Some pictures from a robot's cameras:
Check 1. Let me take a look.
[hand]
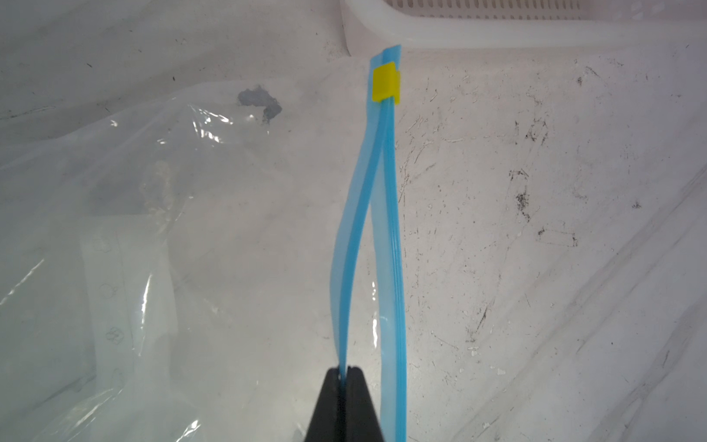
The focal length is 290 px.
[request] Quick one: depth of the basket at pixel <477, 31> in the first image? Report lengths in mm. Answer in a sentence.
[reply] The camera is 150 mm from the basket at pixel <477, 31> in the first image.
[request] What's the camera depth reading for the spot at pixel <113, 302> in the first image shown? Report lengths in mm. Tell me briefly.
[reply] 192 mm or so.
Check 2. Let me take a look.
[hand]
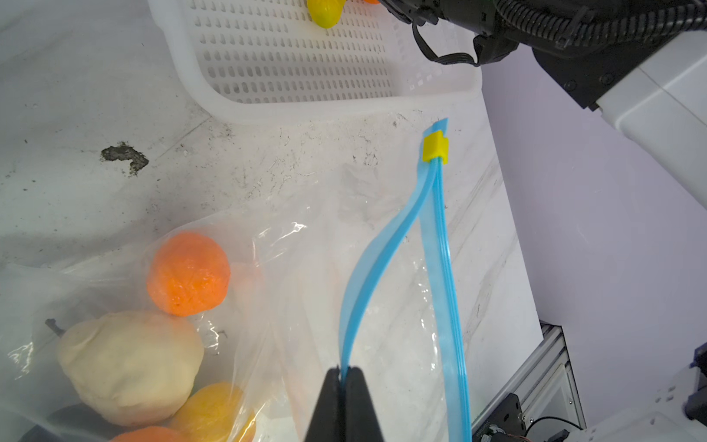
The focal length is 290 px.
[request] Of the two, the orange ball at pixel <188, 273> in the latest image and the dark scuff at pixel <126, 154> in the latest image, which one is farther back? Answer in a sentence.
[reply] The dark scuff lies farther out.
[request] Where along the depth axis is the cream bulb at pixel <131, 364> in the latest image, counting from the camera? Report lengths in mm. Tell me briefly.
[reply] Somewhere near 177 mm.
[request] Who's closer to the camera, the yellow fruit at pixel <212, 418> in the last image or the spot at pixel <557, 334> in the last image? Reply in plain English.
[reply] Closer: the yellow fruit at pixel <212, 418> in the last image
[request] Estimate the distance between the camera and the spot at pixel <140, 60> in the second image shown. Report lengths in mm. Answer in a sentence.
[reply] The depth is 256 mm.
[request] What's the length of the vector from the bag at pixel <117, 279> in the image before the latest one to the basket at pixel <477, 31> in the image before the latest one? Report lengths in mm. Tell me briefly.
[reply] 260 mm or so.
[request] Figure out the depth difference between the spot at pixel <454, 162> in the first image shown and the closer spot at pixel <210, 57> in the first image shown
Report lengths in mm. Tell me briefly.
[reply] Something like 57 mm.
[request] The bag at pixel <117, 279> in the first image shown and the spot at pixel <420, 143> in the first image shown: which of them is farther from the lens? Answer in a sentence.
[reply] The spot at pixel <420, 143> in the first image shown is deeper.
